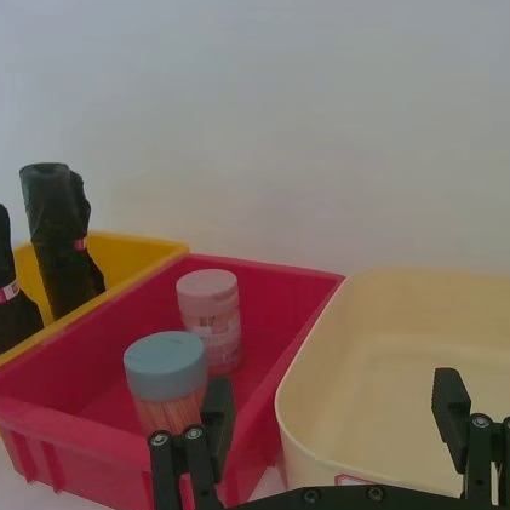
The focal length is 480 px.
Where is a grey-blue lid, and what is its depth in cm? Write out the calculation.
Position in the image: (165, 364)
Edge pixels: (126, 372), (205, 359)
Span in the image = sqrt((205 - 126)^2 + (372 - 359)^2) = 80 px
Actual span: about 4.7 cm
Distance from the camera = focal length * actual span / span in the image = 480 * 4.7 / 80 = 28.2 cm
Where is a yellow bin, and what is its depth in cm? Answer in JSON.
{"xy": [125, 258], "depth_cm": 52.4}
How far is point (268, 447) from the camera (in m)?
0.30
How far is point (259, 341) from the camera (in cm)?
45.7
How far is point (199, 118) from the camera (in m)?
0.52
